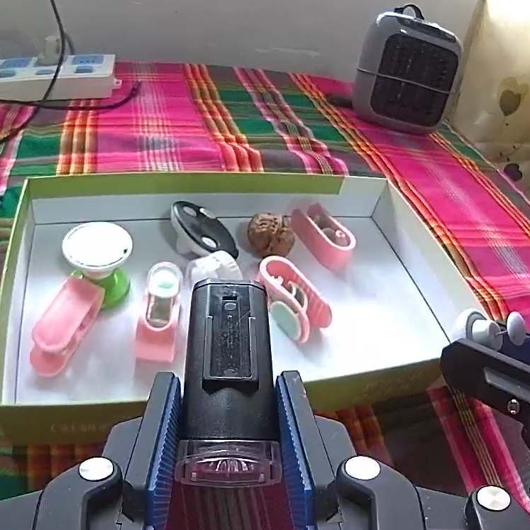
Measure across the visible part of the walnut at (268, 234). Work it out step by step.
Physical size: about 2.8 cm
Endpoints: (246, 236), (294, 233)
Size in pixels = sqrt((294 - 246)^2 + (236 - 233)^2) = 48 px
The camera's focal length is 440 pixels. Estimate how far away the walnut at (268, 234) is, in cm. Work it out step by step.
Distance from the camera = focal length * physical size / size in pixels = 440 * 2.8 / 48 = 25.7 cm
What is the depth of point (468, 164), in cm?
43.8
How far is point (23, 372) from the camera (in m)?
0.181
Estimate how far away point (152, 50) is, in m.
0.553
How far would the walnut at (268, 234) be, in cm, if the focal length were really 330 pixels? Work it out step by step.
Distance from the camera = focal length * physical size / size in pixels = 330 * 2.8 / 48 = 19.2 cm
